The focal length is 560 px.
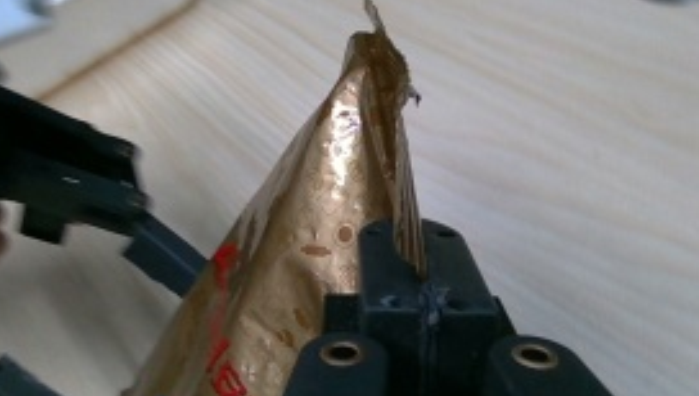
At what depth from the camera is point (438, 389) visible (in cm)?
7.6

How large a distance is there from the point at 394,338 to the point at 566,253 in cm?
16.2

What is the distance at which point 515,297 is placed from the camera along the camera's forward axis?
21.1 cm

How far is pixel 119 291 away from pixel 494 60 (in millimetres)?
218

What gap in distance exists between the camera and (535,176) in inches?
9.51

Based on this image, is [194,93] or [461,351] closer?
[461,351]

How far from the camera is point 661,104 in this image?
248mm

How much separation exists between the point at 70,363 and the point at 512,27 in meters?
0.274

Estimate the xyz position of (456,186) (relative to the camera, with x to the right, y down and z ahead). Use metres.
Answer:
(0.047, -0.005, 0.249)

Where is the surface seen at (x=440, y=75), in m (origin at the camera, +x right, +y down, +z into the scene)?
(0.047, -0.063, 0.294)

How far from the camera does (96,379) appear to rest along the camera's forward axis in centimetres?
23.6

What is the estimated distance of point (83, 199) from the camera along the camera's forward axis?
0.651ft

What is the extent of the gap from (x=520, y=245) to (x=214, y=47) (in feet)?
0.772

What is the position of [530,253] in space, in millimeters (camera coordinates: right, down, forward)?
(72, 22, 221)

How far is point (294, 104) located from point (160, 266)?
5.12 inches

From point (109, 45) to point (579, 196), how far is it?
308 millimetres

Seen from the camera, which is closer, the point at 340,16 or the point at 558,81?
the point at 558,81

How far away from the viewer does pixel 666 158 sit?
0.232 meters

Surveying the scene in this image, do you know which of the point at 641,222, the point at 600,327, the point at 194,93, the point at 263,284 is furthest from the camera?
the point at 194,93

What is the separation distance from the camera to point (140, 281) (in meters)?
0.261

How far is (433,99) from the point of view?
28.5cm

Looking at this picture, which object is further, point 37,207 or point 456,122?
point 456,122

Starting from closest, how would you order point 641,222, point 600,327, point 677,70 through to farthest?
point 600,327, point 641,222, point 677,70
